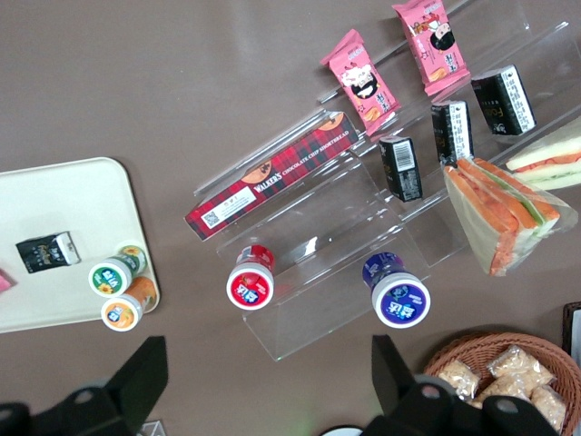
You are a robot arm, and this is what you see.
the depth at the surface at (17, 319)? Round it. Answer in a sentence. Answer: I'd estimate 60 cm.
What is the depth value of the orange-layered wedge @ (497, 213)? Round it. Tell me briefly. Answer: Maybe 32 cm.
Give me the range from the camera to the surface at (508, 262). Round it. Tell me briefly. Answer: Depth: 38 cm.
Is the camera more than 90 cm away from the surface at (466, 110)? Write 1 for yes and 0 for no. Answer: 0
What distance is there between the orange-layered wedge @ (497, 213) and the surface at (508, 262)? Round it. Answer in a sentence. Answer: It comes to 9 cm.
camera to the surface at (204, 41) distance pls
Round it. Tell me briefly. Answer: About 49 cm.
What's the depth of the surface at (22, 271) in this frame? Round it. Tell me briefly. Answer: About 58 cm from the camera.
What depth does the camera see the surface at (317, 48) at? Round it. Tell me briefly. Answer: Roughly 50 cm.
